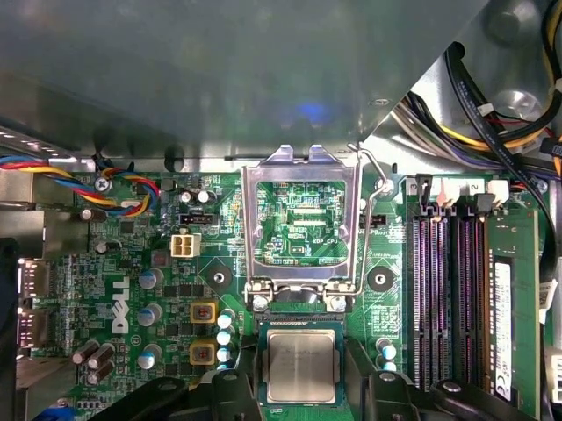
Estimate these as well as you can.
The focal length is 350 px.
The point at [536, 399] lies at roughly 122 millimeters from the camera.
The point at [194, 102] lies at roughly 97 millimeters from the camera.
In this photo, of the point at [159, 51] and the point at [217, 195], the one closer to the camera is the point at [159, 51].
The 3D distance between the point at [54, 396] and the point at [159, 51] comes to 152 millimeters.
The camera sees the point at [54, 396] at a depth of 146 millimeters.
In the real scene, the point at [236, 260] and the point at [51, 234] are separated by 77 millimeters, point to point.
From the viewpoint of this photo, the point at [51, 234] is 139 millimeters away.
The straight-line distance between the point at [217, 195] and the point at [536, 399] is 149 millimeters.
